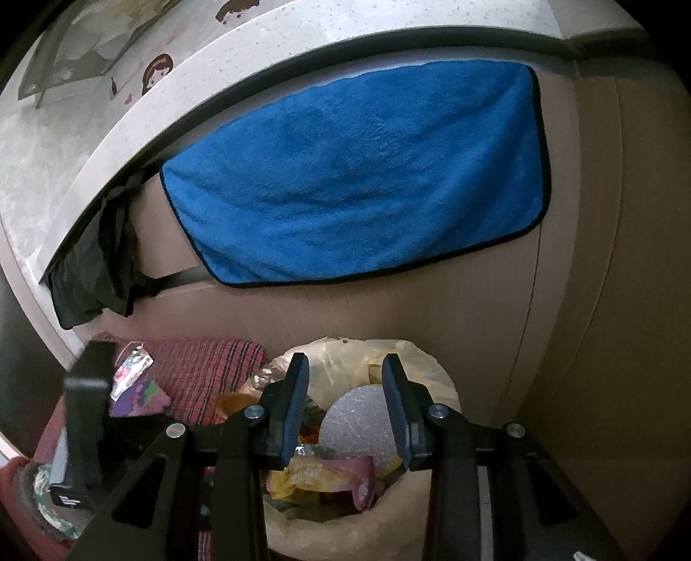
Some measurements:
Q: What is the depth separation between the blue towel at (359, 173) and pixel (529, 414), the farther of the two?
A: 15.2 cm.
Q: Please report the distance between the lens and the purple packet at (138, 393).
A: 27.0 cm.
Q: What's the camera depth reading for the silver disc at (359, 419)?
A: 23.8 cm.
